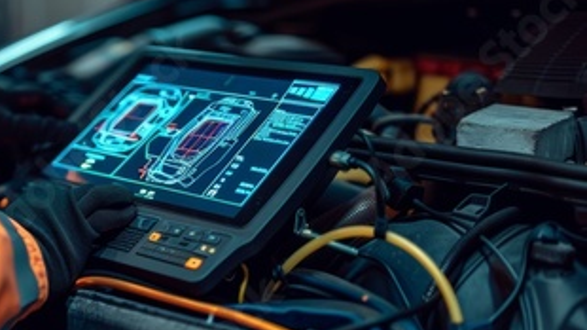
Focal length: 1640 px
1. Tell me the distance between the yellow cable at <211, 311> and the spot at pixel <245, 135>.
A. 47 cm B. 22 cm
B.
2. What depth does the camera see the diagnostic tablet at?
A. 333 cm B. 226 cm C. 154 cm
C.
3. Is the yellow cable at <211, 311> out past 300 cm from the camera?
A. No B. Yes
A.
